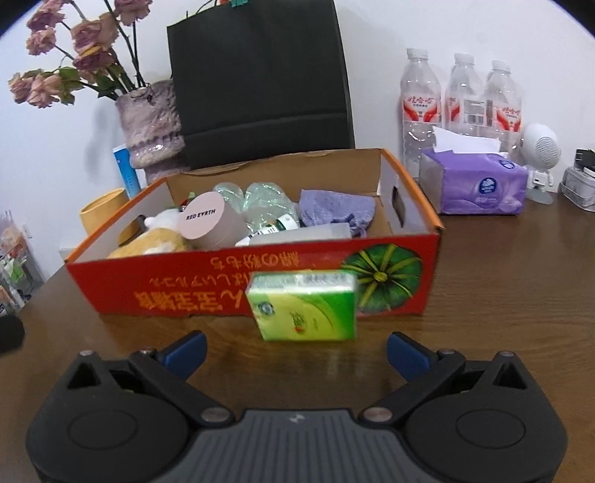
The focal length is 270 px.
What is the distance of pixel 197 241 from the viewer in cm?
24.6

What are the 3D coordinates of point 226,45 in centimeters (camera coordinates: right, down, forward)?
(-9.5, -30.2, 27.3)

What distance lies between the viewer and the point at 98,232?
0.822 ft

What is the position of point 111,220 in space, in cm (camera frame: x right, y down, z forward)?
(-22.0, -5.7, 27.1)

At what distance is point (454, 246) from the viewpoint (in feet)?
0.822

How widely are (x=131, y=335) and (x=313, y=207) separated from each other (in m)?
0.225

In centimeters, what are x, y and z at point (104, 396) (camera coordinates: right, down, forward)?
(-4.9, 3.3, 5.3)

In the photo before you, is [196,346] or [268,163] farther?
[268,163]

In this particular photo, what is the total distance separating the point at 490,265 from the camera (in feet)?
0.719

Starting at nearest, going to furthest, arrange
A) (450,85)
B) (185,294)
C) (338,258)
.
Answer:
(338,258) < (185,294) < (450,85)

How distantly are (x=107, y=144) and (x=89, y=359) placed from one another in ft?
2.390

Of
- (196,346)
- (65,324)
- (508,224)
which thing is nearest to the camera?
(196,346)

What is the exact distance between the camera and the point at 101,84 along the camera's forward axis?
31.4 centimetres

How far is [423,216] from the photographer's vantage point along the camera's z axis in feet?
0.575

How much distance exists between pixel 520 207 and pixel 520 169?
0.178 feet

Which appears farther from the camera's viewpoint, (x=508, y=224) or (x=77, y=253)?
(x=508, y=224)

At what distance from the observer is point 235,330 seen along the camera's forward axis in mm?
205

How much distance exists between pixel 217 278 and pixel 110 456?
0.154m

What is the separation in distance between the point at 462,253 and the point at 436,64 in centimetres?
32.5

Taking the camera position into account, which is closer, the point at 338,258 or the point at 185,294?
the point at 338,258

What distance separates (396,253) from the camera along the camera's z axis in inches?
6.15

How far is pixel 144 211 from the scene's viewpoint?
33.2cm

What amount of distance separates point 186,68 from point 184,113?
7.3 centimetres
